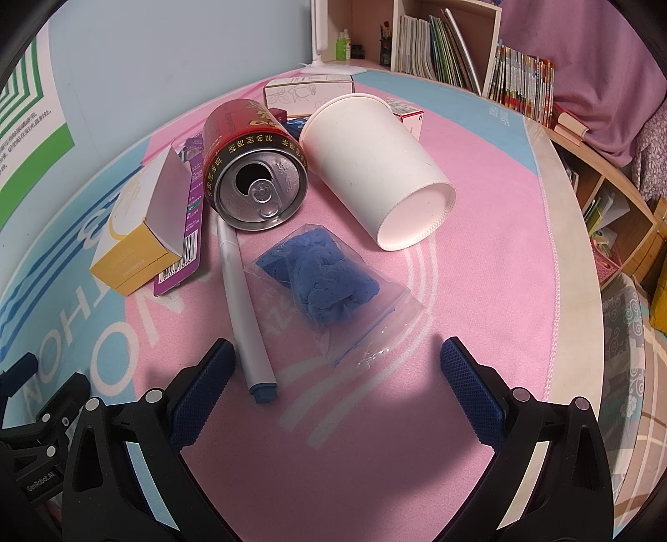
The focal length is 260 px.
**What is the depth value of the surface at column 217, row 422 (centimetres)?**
8.7 centimetres

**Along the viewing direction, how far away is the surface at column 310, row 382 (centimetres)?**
10.1 centimetres

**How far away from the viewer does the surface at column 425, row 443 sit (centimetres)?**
8.3 centimetres

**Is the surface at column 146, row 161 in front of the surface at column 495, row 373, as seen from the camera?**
No

